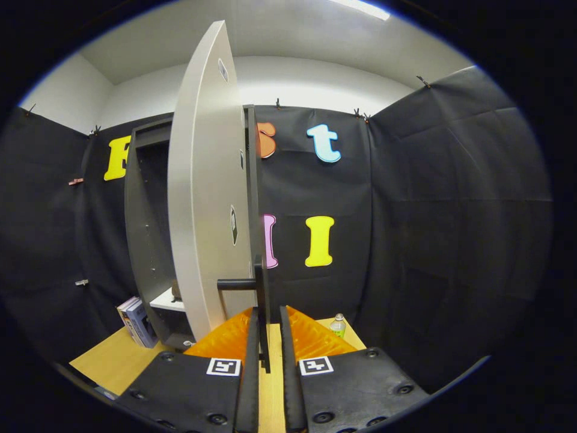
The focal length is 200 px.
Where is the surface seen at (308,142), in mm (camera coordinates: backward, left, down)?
(-1017, -114, -465)

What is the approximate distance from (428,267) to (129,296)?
1508mm

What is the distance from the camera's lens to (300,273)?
1027 millimetres

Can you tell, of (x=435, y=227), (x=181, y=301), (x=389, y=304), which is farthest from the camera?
(x=389, y=304)

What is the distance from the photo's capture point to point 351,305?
1082 mm

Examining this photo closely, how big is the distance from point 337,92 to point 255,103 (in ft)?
1.921

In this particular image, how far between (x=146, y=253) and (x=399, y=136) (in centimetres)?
121.6

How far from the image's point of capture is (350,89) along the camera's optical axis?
3.607ft

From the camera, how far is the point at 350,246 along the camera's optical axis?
1066 mm

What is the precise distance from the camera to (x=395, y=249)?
91.5cm

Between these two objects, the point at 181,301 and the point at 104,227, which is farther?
the point at 104,227

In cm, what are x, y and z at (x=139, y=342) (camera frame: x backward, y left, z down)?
(-44.8, 58.7, 58.1)

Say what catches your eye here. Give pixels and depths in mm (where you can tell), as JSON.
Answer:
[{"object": "shoe cabinet", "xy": [145, 240], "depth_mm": 474}, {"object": "dark bar handle", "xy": [235, 284]}, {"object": "small clear bottle", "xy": [338, 325]}, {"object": "wooden table", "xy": [106, 361]}]

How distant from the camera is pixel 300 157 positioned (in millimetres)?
1010

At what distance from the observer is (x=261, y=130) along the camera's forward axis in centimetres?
98.0

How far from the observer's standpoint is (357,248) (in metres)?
1.073

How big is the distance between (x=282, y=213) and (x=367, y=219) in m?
0.498
